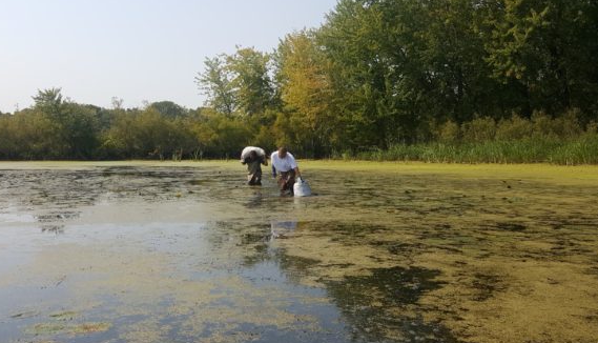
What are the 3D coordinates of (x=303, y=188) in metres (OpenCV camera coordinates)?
(0.06, 0.26, 8.59)

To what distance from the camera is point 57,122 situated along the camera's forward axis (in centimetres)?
3084

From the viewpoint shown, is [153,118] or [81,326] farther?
[153,118]

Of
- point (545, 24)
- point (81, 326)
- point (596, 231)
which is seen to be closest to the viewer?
point (81, 326)

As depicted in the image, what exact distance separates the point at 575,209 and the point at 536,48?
1922 centimetres

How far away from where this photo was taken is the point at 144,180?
1315 centimetres

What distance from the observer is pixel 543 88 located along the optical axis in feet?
81.3

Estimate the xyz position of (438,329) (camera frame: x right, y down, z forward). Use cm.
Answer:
(59, 67, 240)

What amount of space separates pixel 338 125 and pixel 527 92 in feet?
29.3

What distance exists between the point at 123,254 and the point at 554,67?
2422 cm

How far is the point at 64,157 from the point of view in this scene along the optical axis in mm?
31372

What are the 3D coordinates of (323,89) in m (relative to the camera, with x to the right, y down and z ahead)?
(1.19, -4.01, 27.89)

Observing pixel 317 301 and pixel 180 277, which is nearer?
pixel 317 301

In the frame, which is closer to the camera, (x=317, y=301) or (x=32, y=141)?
(x=317, y=301)

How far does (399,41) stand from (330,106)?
185 inches

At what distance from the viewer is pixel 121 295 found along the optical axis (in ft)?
9.96

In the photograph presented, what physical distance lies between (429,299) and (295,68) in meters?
27.1

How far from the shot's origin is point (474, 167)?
16258 millimetres

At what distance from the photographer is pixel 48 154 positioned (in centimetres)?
3077

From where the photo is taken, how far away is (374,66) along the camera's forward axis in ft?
86.4

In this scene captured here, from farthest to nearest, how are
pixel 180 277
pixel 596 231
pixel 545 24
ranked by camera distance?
pixel 545 24
pixel 596 231
pixel 180 277

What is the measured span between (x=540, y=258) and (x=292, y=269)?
1711 mm

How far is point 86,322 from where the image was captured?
8.37 feet
